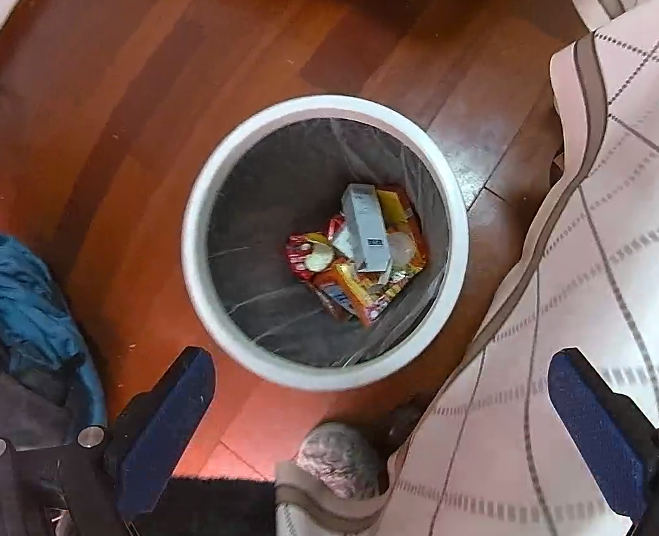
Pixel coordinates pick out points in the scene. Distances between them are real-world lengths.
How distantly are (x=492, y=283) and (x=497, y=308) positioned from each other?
284 millimetres

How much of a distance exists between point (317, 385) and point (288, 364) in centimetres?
3.4

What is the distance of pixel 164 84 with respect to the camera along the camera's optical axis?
0.70 m

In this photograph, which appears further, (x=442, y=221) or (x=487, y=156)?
(x=487, y=156)

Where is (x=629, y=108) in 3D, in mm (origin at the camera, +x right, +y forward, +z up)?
(202, 199, 107)

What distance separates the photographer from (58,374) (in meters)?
0.56

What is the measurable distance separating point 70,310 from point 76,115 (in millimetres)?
458

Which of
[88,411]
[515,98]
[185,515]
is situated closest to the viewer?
[185,515]

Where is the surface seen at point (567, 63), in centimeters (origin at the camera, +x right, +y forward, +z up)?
(19.0, 25.0, 16.5)

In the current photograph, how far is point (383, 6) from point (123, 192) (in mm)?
606

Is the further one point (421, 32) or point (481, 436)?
point (421, 32)

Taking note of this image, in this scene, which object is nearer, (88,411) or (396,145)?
(396,145)

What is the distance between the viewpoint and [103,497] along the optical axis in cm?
5.8

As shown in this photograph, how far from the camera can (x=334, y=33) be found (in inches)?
24.10

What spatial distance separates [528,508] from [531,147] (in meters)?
0.54

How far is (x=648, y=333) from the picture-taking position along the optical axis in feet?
0.36

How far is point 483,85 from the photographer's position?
1.788 feet

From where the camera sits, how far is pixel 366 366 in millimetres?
310

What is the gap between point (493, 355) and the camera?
0.23 metres

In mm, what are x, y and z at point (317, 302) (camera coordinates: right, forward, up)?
(-17, 531, -46)

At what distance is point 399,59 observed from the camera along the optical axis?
581 millimetres

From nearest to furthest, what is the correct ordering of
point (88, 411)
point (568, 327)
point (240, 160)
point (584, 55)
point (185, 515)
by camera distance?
point (568, 327) < point (584, 55) < point (185, 515) < point (240, 160) < point (88, 411)

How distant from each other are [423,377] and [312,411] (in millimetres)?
183
